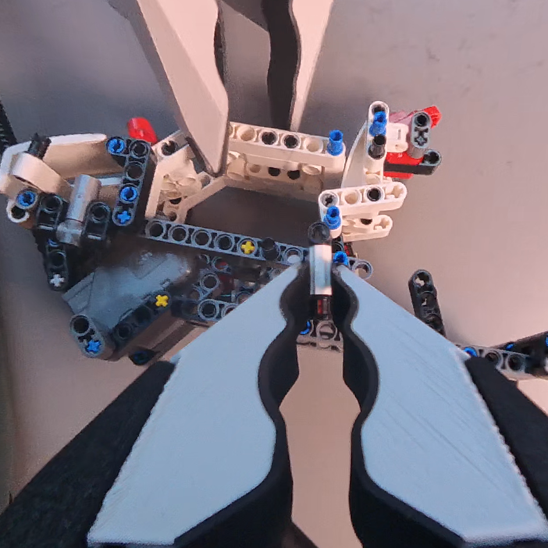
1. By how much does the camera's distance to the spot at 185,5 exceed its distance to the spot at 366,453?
71 mm.
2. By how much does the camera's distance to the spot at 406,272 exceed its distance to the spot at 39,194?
48 mm.
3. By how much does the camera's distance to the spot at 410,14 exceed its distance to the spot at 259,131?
35 mm.
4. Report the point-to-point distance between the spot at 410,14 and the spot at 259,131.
97 mm.
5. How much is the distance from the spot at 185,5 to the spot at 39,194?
76 mm.
